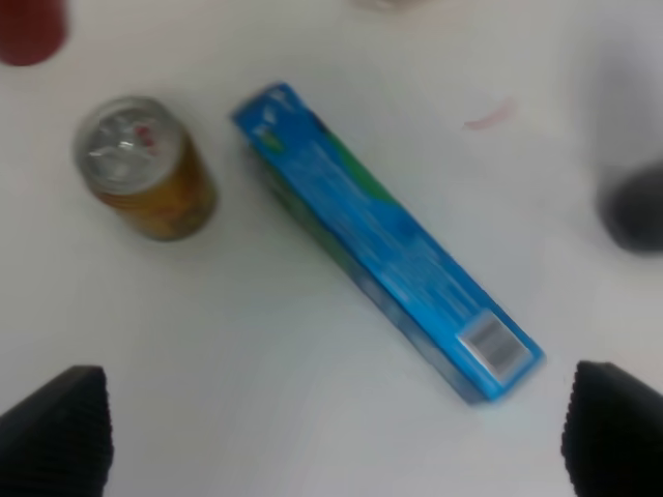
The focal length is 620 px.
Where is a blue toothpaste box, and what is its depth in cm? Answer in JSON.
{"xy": [383, 238], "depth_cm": 36.6}
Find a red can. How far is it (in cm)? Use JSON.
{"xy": [31, 25], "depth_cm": 43.2}
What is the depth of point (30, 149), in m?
0.445
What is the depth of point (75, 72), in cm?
46.1
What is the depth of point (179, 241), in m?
0.425
